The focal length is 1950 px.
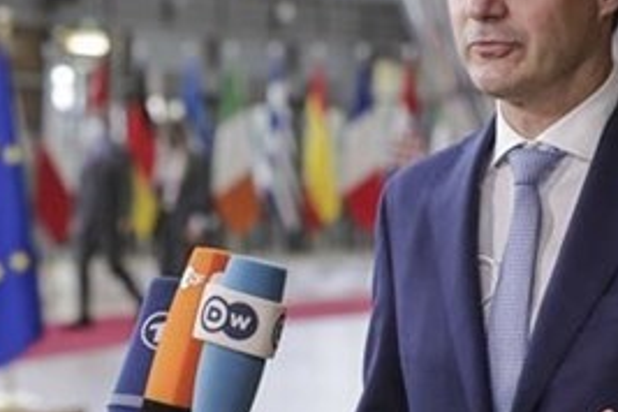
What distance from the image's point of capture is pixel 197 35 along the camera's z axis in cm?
3231

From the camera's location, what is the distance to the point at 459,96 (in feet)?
41.5

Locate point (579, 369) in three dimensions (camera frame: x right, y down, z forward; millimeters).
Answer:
(321, 194, 2304)

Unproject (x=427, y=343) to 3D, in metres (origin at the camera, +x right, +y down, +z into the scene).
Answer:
(0.15, 0.18, 2.47)

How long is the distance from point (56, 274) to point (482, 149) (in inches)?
1079

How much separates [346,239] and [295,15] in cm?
525

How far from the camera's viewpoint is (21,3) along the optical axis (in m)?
29.5

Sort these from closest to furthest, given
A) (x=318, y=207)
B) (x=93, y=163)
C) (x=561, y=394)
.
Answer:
1. (x=561, y=394)
2. (x=93, y=163)
3. (x=318, y=207)

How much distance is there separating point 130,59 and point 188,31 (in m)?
1.05

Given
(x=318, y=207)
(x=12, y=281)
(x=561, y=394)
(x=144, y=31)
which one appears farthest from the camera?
(x=144, y=31)

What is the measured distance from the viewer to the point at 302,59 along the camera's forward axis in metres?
35.0

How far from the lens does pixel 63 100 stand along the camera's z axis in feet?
104

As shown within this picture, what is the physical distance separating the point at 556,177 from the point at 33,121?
30235 millimetres

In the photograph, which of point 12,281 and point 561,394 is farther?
point 12,281

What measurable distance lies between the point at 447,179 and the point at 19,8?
2746 centimetres

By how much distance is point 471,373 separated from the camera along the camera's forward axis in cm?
239

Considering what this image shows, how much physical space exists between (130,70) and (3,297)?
1890 cm

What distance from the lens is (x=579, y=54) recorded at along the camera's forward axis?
2.38 m

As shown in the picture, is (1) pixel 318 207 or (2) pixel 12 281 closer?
(2) pixel 12 281

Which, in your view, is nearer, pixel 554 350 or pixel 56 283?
pixel 554 350

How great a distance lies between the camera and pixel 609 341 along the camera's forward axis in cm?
229

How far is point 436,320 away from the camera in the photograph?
2460 mm

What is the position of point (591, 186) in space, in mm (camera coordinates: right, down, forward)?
(345, -24, 2374)
